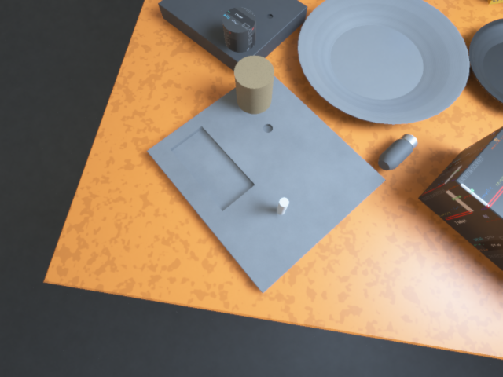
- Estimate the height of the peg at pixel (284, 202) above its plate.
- Approximately 3.7 centimeters
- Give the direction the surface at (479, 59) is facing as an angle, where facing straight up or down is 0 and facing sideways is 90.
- Approximately 21 degrees
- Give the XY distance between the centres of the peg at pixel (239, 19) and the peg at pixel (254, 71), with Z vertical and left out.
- Approximately 8.0 centimeters
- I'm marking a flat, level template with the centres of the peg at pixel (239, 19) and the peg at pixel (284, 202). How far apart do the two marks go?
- Approximately 22.1 centimeters
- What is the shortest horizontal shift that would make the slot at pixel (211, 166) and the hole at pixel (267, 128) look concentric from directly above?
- Approximately 8.0 centimeters
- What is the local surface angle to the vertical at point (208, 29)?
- Approximately 90 degrees
